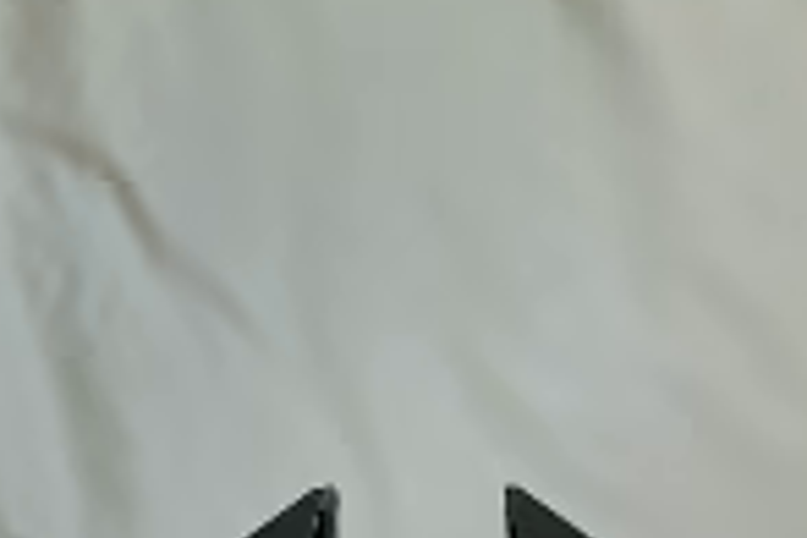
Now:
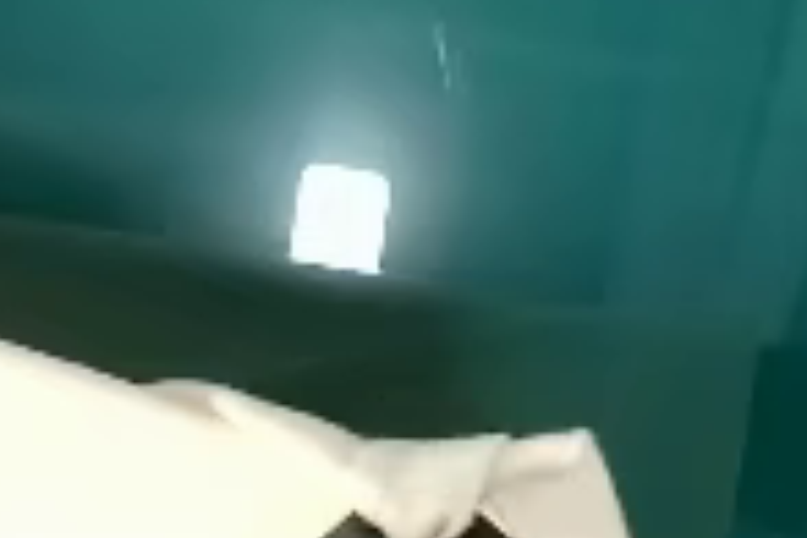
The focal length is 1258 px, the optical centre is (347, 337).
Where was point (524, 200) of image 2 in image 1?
out of view
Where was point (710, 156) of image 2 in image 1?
out of view
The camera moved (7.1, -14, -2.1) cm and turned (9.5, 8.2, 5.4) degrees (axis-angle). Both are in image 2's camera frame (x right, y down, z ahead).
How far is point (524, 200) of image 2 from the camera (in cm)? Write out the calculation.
In image 1: out of view, so can't triangulate
Depth by eye ≈ 31.1 cm
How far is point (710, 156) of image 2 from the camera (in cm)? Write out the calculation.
In image 1: out of view, so can't triangulate
Depth by eye ≈ 29.7 cm
